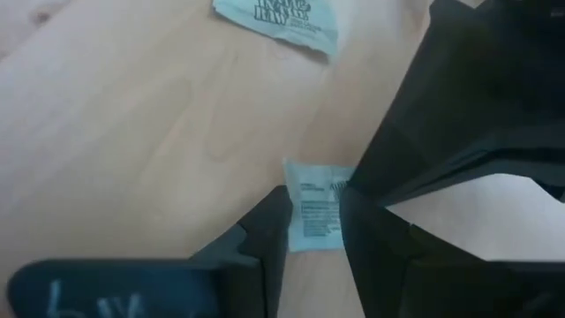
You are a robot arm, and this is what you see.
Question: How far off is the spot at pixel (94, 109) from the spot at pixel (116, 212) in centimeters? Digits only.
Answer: 3.1

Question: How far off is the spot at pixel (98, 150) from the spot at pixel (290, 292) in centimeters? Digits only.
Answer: 7.5

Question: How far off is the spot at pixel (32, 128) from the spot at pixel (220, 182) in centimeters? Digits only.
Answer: 5.1

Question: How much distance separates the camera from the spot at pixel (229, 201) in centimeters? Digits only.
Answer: 9.3

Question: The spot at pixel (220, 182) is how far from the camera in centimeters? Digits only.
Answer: 9.3

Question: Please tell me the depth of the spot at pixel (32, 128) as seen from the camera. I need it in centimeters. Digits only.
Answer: 7.4

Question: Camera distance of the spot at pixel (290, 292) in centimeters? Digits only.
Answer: 9.9

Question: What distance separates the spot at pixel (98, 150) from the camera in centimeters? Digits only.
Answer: 7.9

